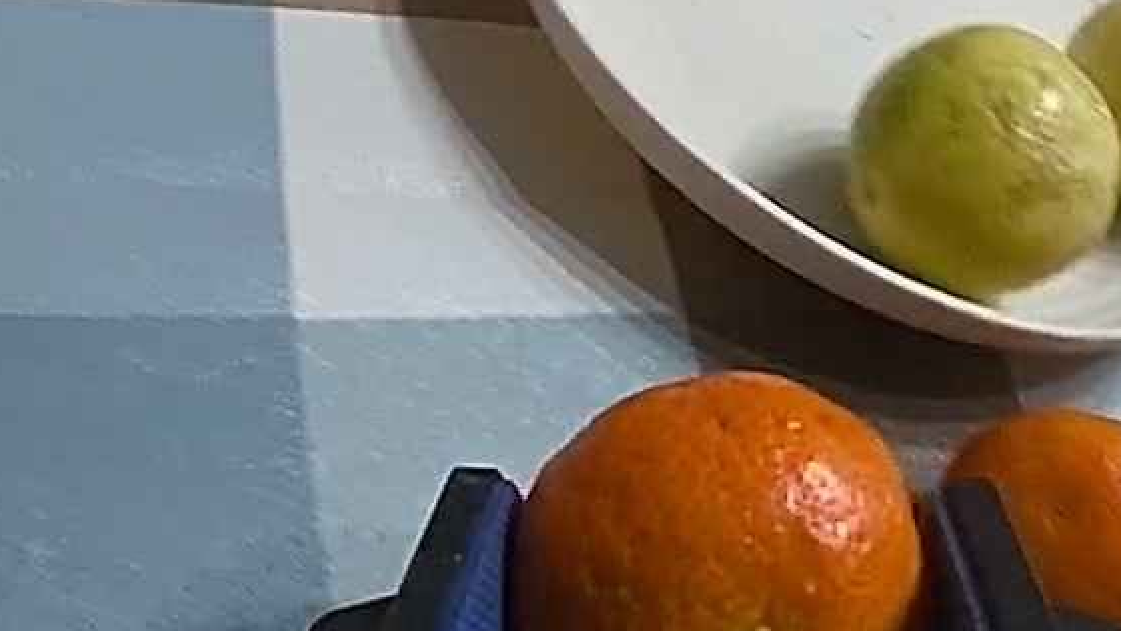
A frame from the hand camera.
In a selfie-style mirrored version of this photo, is the yellow-green fruit at (981, 175) on the right side? Answer in JSON.
Answer:
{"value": "no"}
Which side border of the image, left or right, has more space between it and the yellow-green fruit at (981, 175)? Answer in JSON.
Answer:
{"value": "left"}
